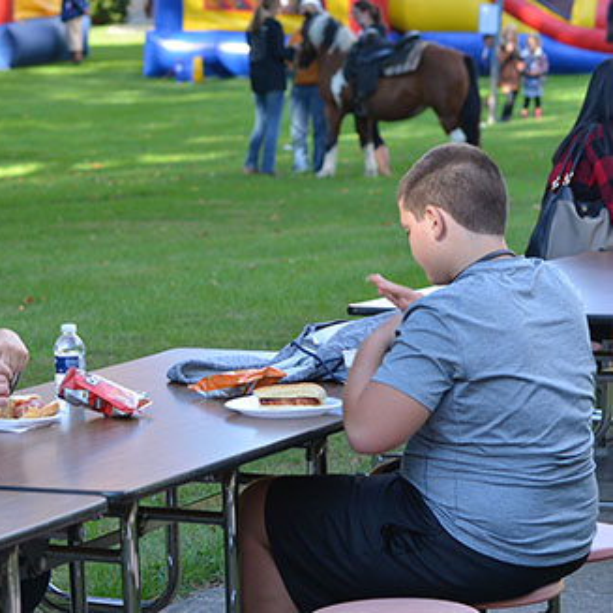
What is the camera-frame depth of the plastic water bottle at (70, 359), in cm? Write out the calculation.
Edge pixels: (73, 323), (55, 391)
Physical size across the line of sight ≈ 20.4 cm
Size in pixels = √((73 − 55)² + (391 − 323)²) = 70 px
Focal length ≈ 2550 px
Distance from the camera = focal length × physical size ÷ size in pixels = 2550 × 20.4 ÷ 70 = 743.1 cm
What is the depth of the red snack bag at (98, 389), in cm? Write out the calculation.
Edge pixels: (61, 379), (146, 407)
Physical size across the line of sight ≈ 23.2 cm
Size in pixels = √((146 − 61)² + (407 − 379)²) = 89 px
Distance from the camera = focal length × physical size ÷ size in pixels = 2550 × 23.2 ÷ 89 = 664.7 cm
